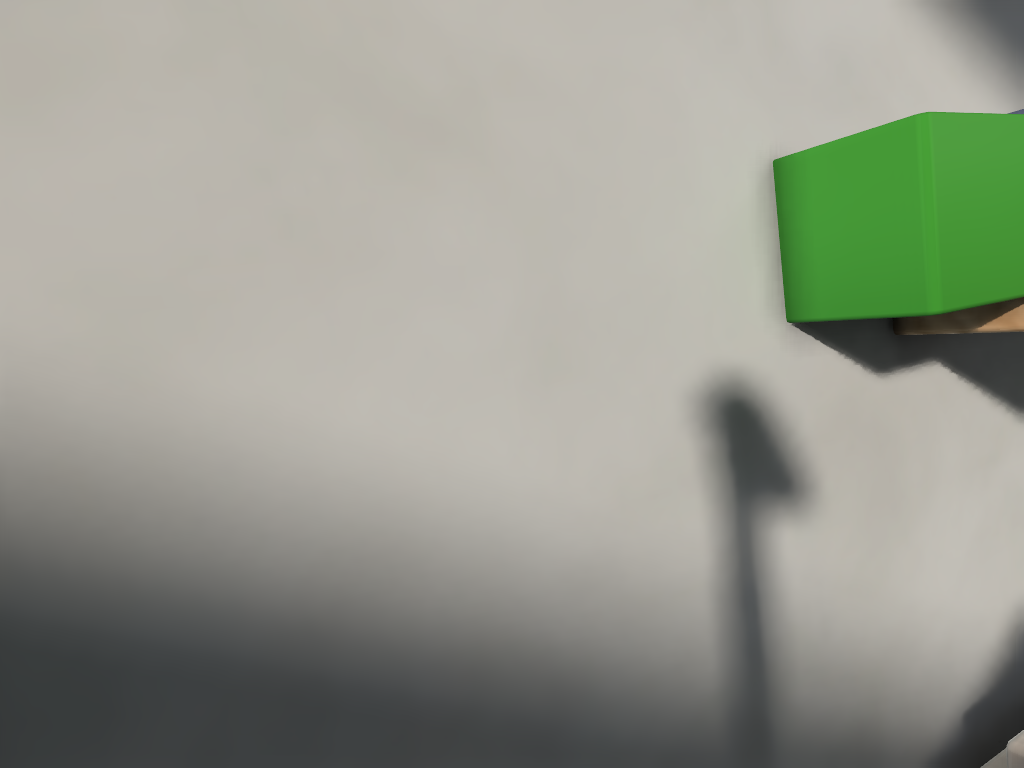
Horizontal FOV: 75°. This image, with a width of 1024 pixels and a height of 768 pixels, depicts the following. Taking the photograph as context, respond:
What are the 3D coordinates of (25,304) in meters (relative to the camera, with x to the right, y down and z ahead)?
(-0.310, -0.051, 0.424)

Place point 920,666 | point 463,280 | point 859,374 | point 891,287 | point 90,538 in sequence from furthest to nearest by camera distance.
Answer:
1. point 920,666
2. point 859,374
3. point 891,287
4. point 463,280
5. point 90,538

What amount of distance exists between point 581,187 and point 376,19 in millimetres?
220

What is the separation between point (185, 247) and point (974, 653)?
1122mm

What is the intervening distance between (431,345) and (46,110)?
0.984 ft

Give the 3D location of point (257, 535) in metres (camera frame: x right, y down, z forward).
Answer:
(-0.189, 0.113, 0.495)

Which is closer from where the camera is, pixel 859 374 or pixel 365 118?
pixel 365 118

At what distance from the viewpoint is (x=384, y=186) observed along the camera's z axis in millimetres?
529

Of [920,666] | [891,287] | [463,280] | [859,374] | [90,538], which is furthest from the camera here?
[920,666]

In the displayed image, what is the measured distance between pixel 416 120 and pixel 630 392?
314 millimetres

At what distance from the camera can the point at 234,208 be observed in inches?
18.86

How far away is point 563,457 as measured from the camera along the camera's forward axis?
617 mm

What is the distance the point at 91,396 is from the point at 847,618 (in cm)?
83.5

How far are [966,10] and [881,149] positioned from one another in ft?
1.510

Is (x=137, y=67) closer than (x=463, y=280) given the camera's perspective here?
Yes

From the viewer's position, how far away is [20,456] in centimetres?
42.6

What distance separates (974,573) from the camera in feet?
3.094

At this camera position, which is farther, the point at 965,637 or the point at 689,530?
the point at 965,637

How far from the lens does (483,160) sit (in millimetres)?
568

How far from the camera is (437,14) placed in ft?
1.784

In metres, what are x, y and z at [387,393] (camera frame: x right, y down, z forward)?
(-0.100, 0.008, 0.537)

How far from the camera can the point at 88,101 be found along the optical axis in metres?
0.436

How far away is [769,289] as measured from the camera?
0.732m
